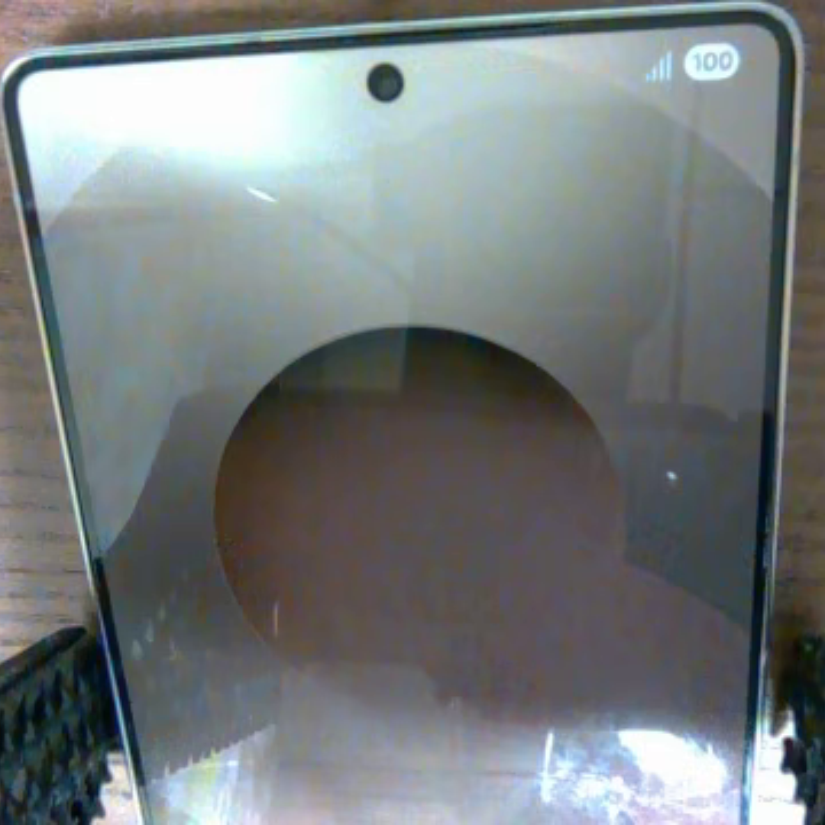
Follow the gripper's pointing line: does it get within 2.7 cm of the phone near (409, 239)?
no
